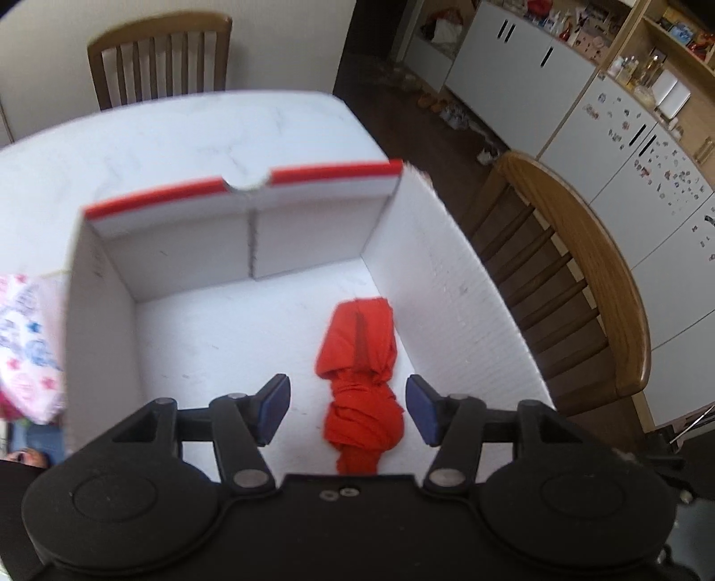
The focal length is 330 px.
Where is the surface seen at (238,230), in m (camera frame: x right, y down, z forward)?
(-0.072, -0.046, 0.200)

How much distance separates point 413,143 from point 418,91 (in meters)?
0.876

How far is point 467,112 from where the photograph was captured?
2017mm

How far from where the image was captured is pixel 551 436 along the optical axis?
7.6 cm

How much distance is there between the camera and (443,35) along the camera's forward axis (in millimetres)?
1934

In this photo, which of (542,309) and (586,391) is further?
(542,309)

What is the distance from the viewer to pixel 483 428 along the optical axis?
8.0 cm

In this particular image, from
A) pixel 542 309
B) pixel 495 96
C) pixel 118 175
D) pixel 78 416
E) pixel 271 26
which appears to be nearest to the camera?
pixel 78 416

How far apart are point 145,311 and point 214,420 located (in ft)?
0.593

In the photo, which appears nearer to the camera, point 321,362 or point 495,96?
point 321,362

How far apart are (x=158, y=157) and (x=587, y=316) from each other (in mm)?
626

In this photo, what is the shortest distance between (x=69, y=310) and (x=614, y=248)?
0.596 metres

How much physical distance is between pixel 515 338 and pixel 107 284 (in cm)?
23.1

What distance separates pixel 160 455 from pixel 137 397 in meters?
0.158

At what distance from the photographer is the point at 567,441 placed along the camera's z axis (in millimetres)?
70

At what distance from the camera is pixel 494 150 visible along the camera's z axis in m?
1.860

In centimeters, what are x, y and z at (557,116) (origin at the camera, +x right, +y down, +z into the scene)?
(111.4, -100.8, 133.2)

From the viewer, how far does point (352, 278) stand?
267mm

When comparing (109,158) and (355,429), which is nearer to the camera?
(355,429)

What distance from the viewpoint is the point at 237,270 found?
9.35 inches

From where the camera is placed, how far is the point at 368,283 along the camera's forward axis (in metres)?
0.268

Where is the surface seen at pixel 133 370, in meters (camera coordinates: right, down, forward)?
(-0.147, 0.045, 0.188)

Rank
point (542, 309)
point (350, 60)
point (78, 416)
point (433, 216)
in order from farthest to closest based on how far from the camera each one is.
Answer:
point (350, 60), point (542, 309), point (433, 216), point (78, 416)
